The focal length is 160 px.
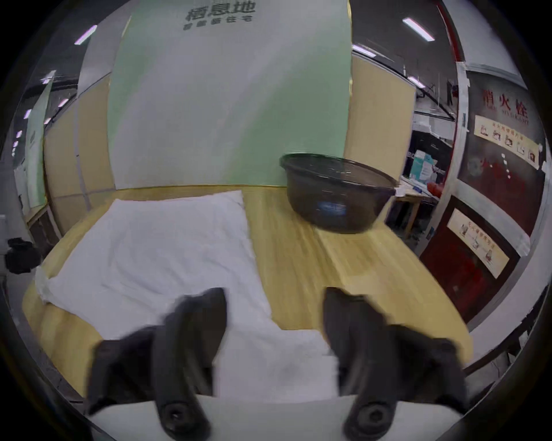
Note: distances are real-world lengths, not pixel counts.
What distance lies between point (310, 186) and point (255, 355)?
1.098 ft

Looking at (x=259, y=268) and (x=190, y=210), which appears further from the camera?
(x=190, y=210)

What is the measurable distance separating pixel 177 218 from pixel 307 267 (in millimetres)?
358

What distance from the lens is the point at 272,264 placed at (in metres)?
0.305

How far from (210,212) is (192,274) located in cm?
21.1

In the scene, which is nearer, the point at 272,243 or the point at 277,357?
the point at 277,357

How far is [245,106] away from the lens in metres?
0.500

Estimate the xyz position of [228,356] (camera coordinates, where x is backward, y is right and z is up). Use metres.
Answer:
(-0.153, -0.059, -0.171)

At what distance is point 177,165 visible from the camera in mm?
581

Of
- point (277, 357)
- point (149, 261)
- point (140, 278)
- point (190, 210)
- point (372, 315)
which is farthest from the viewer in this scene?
point (190, 210)

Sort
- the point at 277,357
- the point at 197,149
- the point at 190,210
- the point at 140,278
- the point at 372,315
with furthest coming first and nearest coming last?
the point at 197,149, the point at 190,210, the point at 140,278, the point at 277,357, the point at 372,315

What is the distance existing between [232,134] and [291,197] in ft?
1.120

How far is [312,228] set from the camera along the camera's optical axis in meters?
0.421

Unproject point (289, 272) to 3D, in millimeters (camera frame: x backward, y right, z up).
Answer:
(-290, 25, -96)

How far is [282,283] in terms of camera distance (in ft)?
0.880

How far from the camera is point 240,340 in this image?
0.569 ft

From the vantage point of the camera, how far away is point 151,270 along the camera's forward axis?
0.245 m

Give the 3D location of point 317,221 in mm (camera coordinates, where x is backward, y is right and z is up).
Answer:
(-420, 108, -3)

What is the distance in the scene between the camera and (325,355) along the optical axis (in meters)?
0.159

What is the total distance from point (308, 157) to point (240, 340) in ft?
1.935

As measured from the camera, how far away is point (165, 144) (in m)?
0.527

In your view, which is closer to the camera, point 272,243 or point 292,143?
point 272,243

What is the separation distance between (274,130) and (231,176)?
0.818ft
